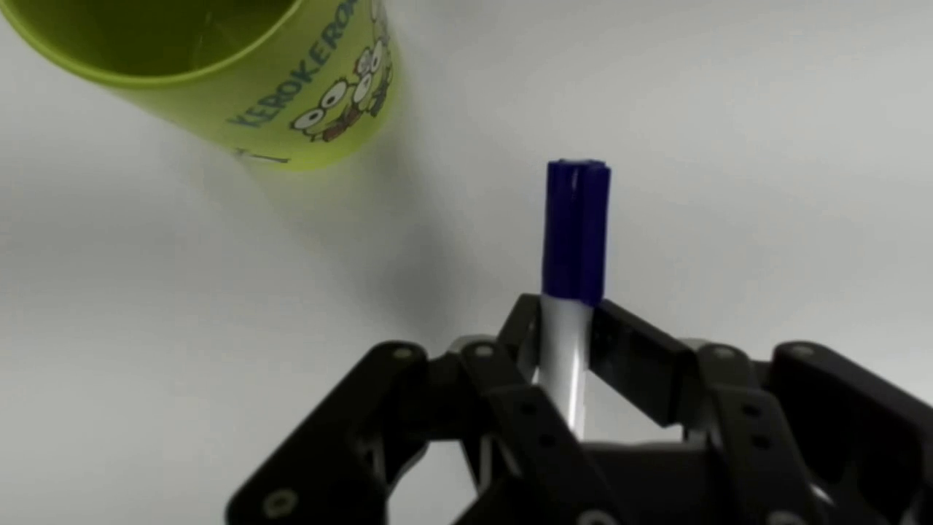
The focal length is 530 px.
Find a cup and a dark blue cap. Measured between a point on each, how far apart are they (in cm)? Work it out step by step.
Cup: pixel (267, 74), depth ≈ 13.1 cm
Dark blue cap: pixel (578, 177), depth ≈ 14.8 cm
Difference in the image plane ≈ 8.3 cm
Depth difference = 14.8 - 13.1 = 1.7 cm
Distance = sqrt(difference in the image plane^2 + depth difference^2) = sqrt(8.3^2 + 1.7^2) = 8.5 cm
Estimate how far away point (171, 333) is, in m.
0.21
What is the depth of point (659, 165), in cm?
21.2
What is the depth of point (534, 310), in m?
0.15
